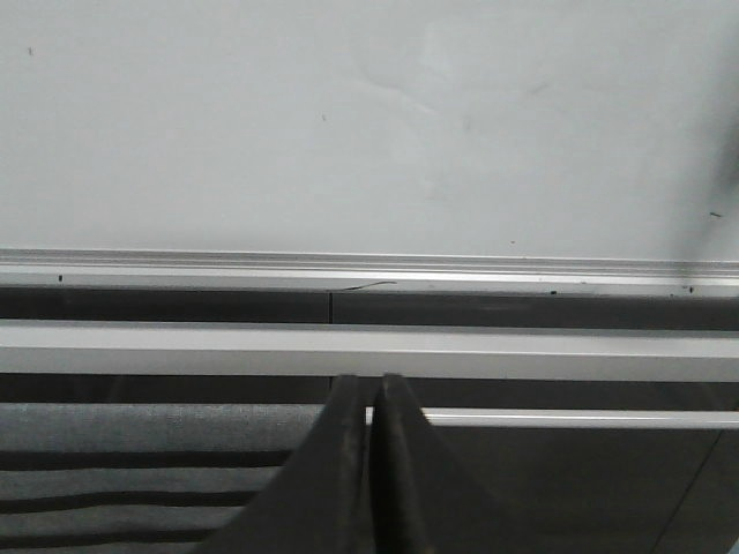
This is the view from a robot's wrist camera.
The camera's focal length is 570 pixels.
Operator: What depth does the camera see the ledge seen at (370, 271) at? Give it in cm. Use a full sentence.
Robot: The ledge seen at (370, 271) lies at roughly 26.7 cm from the camera.
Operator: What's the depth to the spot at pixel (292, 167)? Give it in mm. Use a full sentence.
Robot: The z-distance from the camera to the spot at pixel (292, 167) is 236 mm.
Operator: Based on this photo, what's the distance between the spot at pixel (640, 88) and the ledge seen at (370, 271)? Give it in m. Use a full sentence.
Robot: The actual distance between the spot at pixel (640, 88) and the ledge seen at (370, 271) is close to 0.134 m.
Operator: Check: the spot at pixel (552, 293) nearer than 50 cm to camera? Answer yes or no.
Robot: Yes
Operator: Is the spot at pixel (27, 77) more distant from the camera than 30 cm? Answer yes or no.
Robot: No
